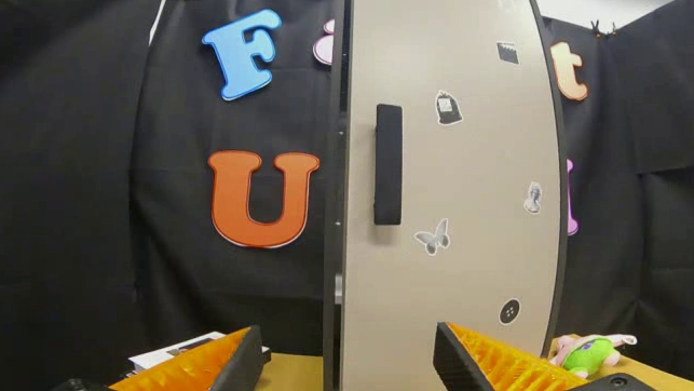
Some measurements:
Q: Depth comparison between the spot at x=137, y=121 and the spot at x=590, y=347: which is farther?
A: the spot at x=137, y=121
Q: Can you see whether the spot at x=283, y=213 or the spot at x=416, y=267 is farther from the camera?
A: the spot at x=283, y=213
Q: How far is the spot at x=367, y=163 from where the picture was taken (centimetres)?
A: 38.6 cm
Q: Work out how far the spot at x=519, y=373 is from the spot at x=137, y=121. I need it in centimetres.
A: 107.2 cm
